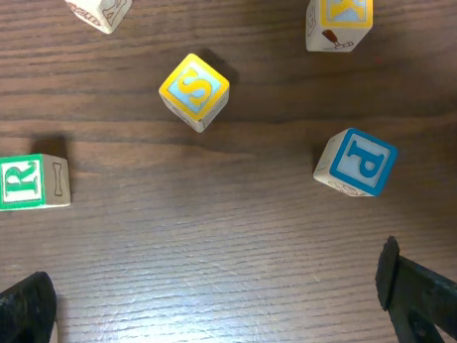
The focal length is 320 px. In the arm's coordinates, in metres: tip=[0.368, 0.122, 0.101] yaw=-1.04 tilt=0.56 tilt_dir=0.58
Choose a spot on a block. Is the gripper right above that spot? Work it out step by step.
Block: at (194, 89)
Spot straight below the gripper: (215, 255)
Error right in the image ~ -0.012 m
Error up in the image ~ 0.095 m
Image right, in the arm's axes = (cos(yaw), sin(yaw)) = (cos(-1.04), sin(-1.04)) = (0.506, -0.862)
Image up, in the arm's axes = (-sin(yaw), cos(yaw)) = (0.862, 0.506)
Move = error right * image right + error up * image up = -0.012 * (0.506, -0.862) + 0.095 * (0.862, 0.506) = (0.076, 0.058) m
New position = tip + move = (0.368, 0.122) + (0.076, 0.058) = (0.444, 0.180) m
Distance to move = sqrt(0.076**2 + 0.058**2) = 0.096 m
Lined up (within 0.02 m)? 0.096 >= 0.02, so no
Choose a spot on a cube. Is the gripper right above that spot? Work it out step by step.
Cube: at (31, 174)
Spot straight below the gripper: (215, 255)
Error right in the image ~ -0.103 m
Error up in the image ~ 0.046 m
Image right, in the arm's axes = (cos(yaw), sin(yaw)) = (cos(-1.04), sin(-1.04)) = (0.506, -0.862)
Image up, in the arm's axes = (-sin(yaw), cos(yaw)) = (0.862, 0.506)
Move = error right * image right + error up * image up = -0.103 * (0.506, -0.862) + 0.046 * (0.862, 0.506) = (-0.012, 0.112) m
New position = tip + move = (0.368, 0.122) + (-0.012, 0.112) = (0.356, 0.234) m
Distance to move = sqrt((-0.012)**2 + 0.112**2) = 0.113 m
Lined up (within 0.02 m)? 0.113 >= 0.02, so no
